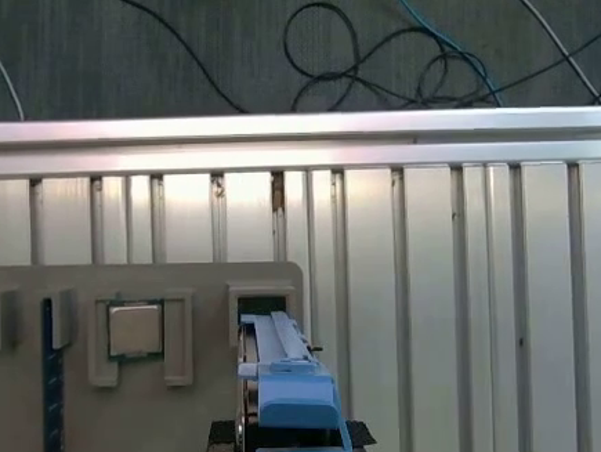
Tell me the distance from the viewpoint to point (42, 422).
309 mm
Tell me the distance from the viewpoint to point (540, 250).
382 mm
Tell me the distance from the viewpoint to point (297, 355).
161 mm
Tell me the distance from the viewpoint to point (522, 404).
381 mm
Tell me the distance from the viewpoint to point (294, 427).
126 mm
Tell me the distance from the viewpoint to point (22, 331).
333 mm
